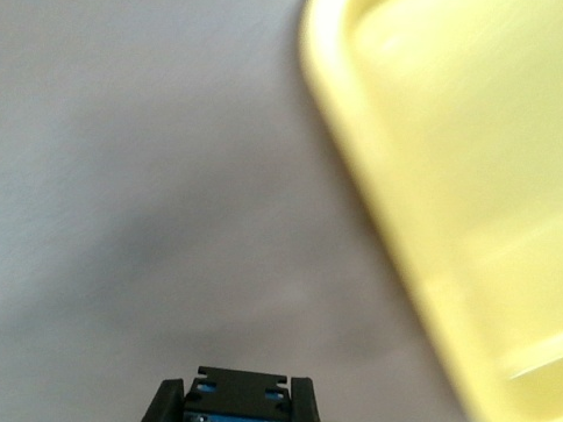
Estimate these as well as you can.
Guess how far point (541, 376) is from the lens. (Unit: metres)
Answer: About 0.255 m
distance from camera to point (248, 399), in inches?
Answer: About 5.9 in
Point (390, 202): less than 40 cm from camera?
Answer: Yes
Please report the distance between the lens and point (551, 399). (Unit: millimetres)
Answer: About 245 mm
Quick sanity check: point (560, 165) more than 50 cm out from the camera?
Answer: No
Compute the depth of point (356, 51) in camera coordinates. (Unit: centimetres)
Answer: About 20.6 cm
